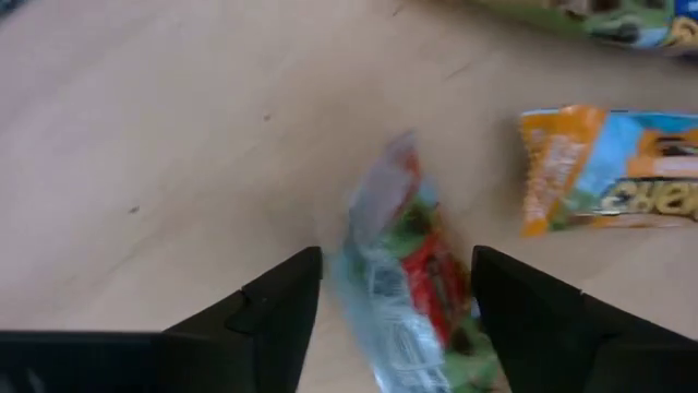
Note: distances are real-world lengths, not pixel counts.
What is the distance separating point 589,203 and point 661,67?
0.062m

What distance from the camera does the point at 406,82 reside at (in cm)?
10.7

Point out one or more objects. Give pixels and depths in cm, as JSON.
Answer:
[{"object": "red-and-green granola bar", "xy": [409, 288], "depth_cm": 8.7}]

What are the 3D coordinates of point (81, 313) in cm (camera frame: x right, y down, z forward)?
(-8.4, 3.5, 10.9)

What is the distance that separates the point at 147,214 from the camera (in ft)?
0.347

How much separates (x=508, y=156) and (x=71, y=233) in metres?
0.138

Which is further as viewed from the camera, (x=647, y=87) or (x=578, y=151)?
(x=647, y=87)

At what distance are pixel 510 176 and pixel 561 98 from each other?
0.029 metres

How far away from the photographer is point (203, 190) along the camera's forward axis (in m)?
0.106

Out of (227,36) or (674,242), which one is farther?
(674,242)

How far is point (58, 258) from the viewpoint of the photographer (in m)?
0.105

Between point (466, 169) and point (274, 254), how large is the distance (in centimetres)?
6.8

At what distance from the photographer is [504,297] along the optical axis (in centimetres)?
8.4

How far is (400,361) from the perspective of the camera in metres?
0.097

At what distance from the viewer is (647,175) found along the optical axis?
9.1 cm

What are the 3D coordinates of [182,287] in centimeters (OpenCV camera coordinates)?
(-5.4, 2.8, 11.1)

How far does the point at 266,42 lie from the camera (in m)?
0.101
